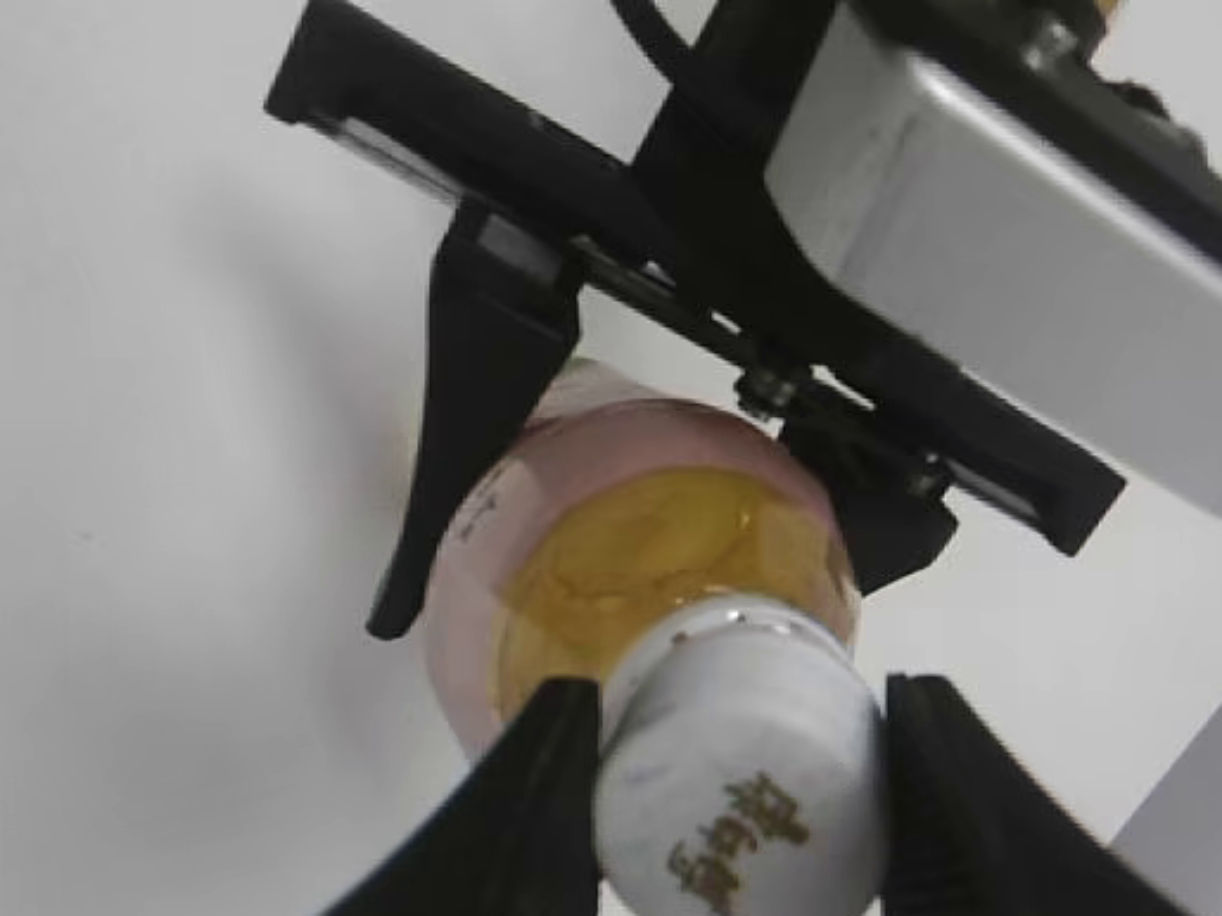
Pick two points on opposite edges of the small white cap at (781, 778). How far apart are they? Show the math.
Physical size ≈ 2.5 cm
Edge pixels: (601, 778), (881, 778)
Apparent size = 881 - 601 = 280 px
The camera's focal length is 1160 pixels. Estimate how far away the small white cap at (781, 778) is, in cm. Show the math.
Depth = focal length * physical size / apparent size = 1160 * 2.5 / 280 = 10.4 cm
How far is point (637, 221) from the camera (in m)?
0.150
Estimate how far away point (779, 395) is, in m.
0.168
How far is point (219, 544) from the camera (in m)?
0.297
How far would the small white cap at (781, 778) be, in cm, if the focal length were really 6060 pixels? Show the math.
Depth = focal length * physical size / apparent size = 6060 * 2.5 / 280 = 54.1 cm
